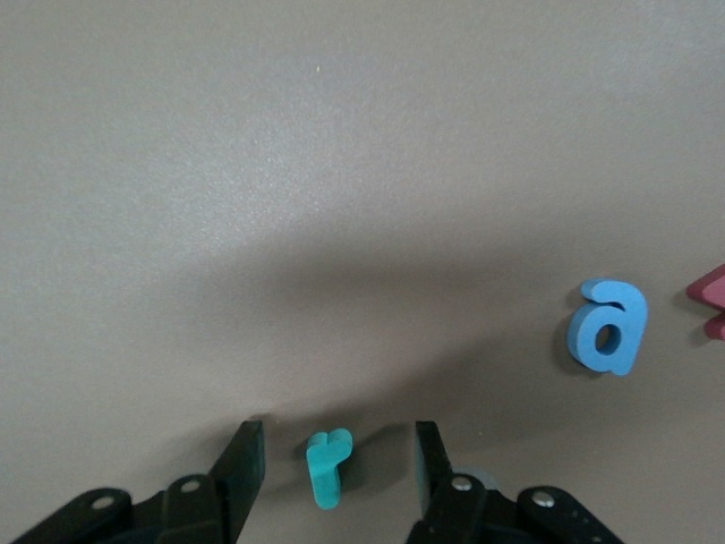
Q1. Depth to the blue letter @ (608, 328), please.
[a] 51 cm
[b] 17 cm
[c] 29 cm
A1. b

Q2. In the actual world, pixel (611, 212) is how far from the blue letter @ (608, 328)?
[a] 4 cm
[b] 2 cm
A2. a

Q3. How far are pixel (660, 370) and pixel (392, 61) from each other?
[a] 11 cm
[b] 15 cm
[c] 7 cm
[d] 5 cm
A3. b

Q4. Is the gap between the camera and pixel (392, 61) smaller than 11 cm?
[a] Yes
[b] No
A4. b

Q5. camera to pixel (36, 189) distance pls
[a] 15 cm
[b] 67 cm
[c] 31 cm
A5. a

